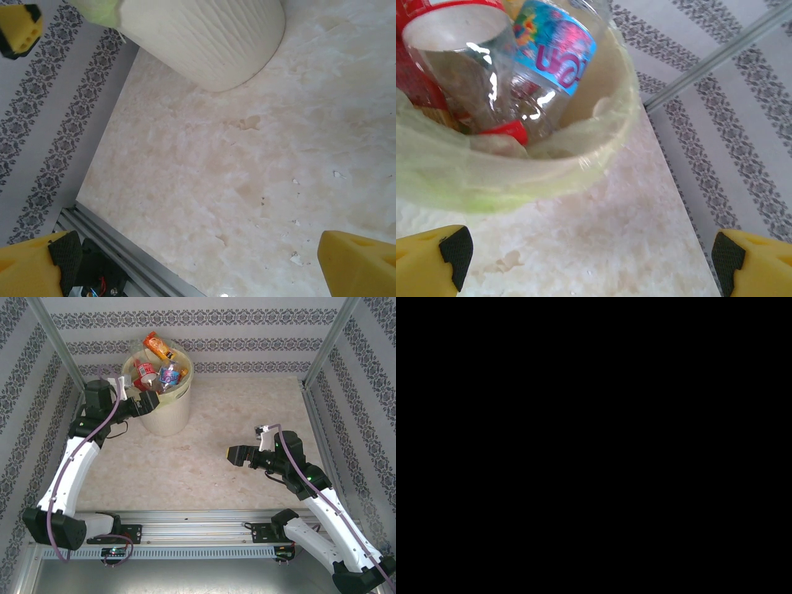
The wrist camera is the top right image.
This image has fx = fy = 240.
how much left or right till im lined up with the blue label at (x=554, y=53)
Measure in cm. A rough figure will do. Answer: 3cm left to line up with the blue label at (x=554, y=53).
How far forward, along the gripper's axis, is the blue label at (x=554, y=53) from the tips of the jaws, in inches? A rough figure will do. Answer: 5in ahead.
